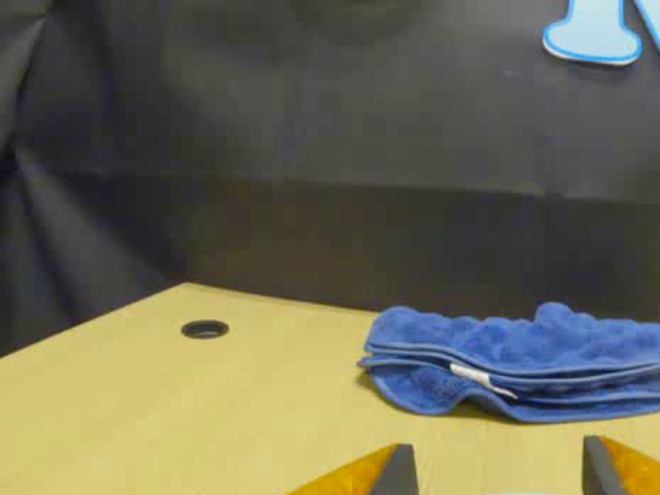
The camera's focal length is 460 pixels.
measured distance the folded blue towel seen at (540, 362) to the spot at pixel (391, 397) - 134 mm
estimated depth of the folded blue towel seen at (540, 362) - 349 mm
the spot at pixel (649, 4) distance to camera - 378 mm
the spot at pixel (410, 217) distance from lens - 537 mm
